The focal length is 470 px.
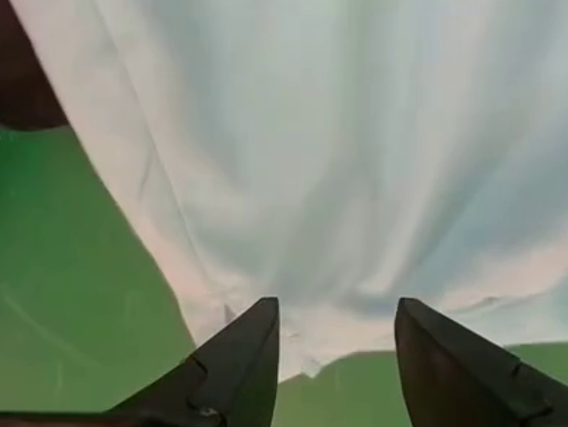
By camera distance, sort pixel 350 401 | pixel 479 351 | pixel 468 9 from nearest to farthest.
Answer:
pixel 479 351, pixel 468 9, pixel 350 401

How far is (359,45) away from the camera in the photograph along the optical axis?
14.4 cm

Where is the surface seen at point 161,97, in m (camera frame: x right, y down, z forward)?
(-0.040, -0.038, 0.155)

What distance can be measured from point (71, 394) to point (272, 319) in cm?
16.6

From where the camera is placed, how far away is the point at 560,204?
148mm

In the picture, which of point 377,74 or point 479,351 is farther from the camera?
point 377,74

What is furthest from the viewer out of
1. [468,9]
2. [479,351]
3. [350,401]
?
[350,401]

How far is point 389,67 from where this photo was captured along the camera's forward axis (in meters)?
0.14

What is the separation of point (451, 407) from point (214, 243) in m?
0.11

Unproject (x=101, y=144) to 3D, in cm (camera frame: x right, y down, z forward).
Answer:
(-6.2, -2.3, 16.0)

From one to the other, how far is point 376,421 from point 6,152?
0.18 metres

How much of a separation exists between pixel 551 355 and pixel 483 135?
0.09 metres

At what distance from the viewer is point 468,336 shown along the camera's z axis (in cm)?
8.1

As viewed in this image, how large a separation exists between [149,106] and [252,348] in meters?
0.11

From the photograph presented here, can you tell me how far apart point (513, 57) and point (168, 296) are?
14.7 cm

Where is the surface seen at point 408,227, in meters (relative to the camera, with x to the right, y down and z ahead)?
(0.042, 0.005, 0.159)

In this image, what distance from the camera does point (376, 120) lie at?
0.15 m

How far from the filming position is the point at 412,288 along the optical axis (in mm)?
164

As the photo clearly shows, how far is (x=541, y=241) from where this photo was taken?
152 millimetres

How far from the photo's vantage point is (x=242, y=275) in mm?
173

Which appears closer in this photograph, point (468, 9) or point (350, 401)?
point (468, 9)

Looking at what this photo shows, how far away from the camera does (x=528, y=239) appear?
15.3 centimetres

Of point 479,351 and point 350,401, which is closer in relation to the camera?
point 479,351
